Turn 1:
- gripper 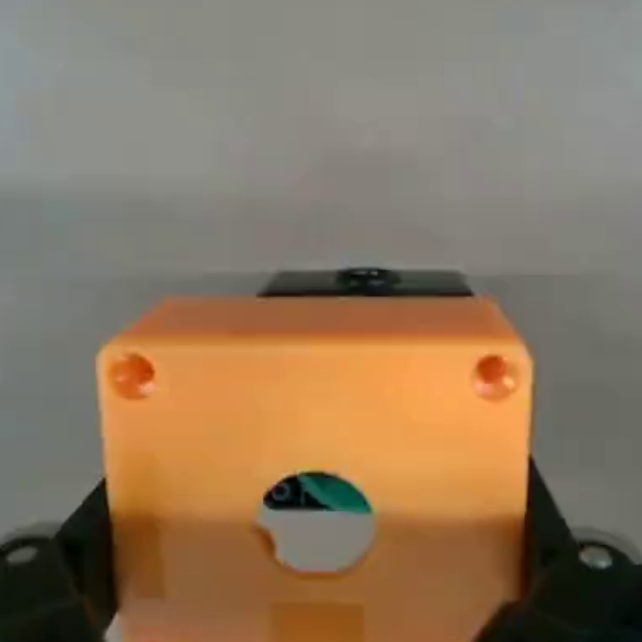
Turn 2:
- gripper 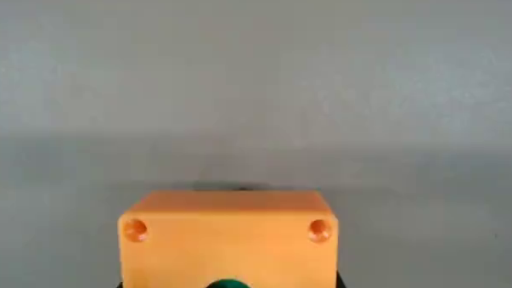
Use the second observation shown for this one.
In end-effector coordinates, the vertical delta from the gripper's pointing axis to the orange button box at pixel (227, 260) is 0.9 inches up.
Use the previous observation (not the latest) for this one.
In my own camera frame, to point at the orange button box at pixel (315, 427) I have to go up.
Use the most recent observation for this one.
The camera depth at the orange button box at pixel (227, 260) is 4.7 inches.
